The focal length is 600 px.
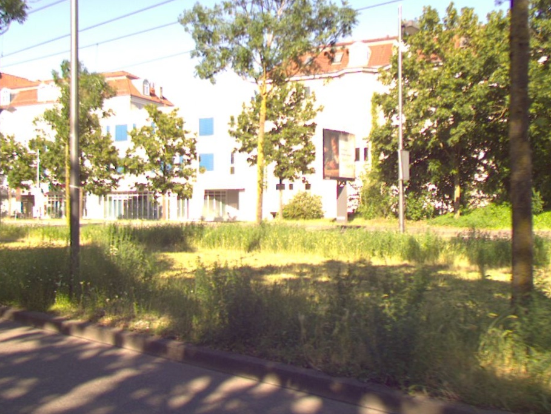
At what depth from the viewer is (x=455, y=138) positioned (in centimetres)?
2691

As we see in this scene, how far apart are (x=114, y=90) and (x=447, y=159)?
726 inches

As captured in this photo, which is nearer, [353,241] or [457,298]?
[457,298]

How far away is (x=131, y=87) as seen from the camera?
230ft

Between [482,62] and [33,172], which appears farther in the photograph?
[33,172]

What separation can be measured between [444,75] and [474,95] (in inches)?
105

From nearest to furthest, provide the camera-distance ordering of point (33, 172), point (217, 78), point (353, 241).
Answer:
point (353, 241), point (217, 78), point (33, 172)

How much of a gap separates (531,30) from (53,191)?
224ft

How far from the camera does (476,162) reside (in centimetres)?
3300

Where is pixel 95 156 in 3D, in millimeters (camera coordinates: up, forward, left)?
(3954, 48183, 14593)

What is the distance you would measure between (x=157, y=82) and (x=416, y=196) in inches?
1848

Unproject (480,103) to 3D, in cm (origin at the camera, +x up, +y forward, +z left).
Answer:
(498, 3041, -1016)

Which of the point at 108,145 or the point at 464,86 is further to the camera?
the point at 108,145

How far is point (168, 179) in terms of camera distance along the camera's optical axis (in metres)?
44.4

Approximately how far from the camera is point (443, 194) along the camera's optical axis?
3360cm

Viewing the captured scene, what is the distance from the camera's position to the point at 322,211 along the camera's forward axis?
54277 millimetres

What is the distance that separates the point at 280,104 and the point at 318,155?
583cm

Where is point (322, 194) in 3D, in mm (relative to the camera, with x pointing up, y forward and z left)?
(1094, 54380, -4166)

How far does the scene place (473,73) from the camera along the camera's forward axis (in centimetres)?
2752

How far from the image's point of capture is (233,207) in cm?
5925

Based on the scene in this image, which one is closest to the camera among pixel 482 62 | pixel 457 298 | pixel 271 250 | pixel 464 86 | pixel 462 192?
pixel 457 298

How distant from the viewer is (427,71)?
34.2 metres

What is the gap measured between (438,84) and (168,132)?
20573 mm
